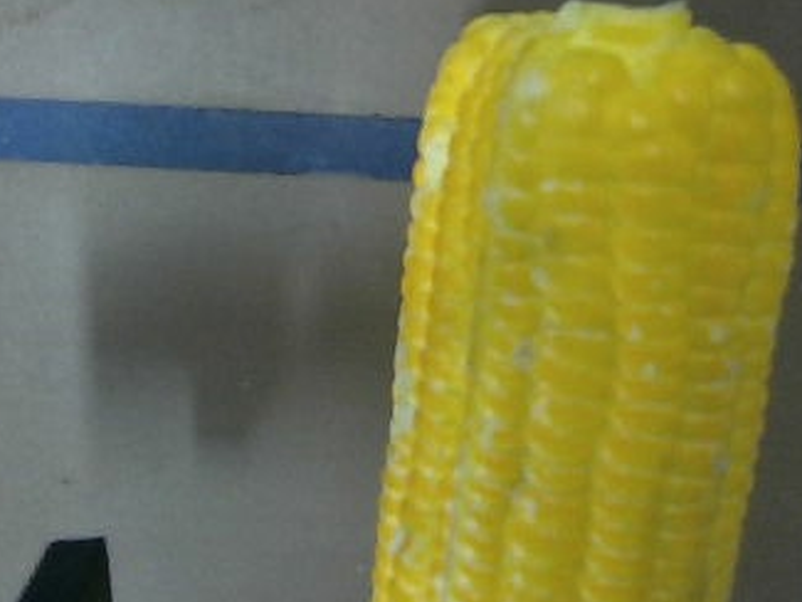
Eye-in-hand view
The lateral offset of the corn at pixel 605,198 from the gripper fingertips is 0.016 metres right.
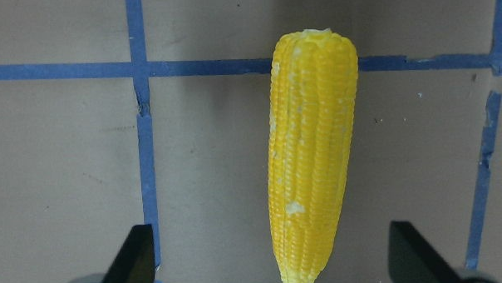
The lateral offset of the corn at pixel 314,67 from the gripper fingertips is 0.023 metres right.
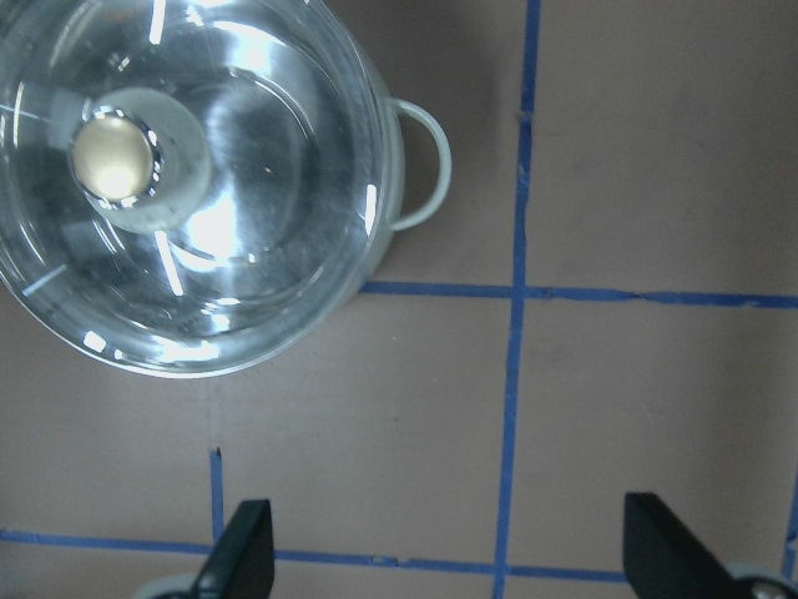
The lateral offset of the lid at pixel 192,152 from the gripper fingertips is 0.115 metres left.
